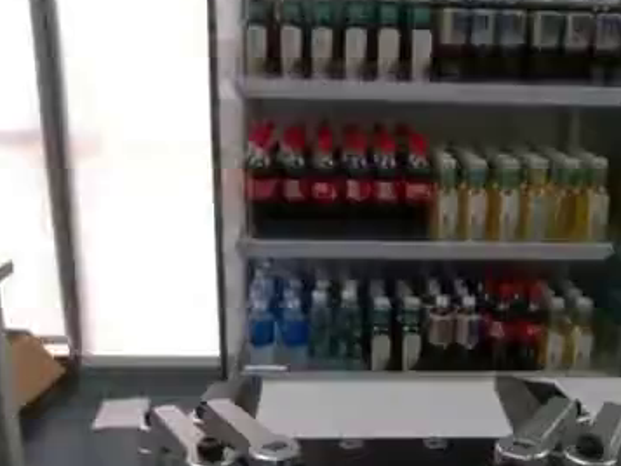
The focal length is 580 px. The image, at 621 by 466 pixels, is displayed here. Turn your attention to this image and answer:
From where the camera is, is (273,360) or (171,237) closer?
(273,360)

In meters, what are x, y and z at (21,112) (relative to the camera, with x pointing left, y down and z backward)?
(0.917, -0.384, -1.895)

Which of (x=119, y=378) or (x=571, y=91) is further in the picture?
(x=119, y=378)

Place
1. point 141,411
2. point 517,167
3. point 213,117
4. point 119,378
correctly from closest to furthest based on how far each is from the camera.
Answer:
point 213,117, point 517,167, point 141,411, point 119,378

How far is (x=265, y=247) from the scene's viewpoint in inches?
52.11

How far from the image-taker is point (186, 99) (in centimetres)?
186.4

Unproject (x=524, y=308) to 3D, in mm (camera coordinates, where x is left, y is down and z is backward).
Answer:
(-517, 183, -1349)

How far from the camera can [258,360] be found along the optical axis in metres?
1.393

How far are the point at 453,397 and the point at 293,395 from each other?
157 mm

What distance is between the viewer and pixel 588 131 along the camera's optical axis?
1.597 meters

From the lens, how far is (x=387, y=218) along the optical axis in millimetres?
1358

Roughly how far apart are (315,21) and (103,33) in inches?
34.20

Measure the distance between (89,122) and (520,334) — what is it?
1456mm

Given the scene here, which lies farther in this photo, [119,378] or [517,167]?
[119,378]

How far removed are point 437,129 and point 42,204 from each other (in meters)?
1.310

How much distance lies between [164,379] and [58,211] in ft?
2.200

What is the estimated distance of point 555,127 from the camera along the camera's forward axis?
1.621 metres

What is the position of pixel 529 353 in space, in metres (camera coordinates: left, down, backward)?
(-0.548, 0.302, -1.391)

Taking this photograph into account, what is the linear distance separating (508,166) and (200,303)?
1.172 metres

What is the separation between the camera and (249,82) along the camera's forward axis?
126.5cm

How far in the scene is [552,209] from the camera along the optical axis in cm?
131.7

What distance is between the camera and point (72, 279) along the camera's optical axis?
6.485 feet

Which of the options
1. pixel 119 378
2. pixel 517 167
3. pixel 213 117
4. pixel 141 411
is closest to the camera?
pixel 213 117
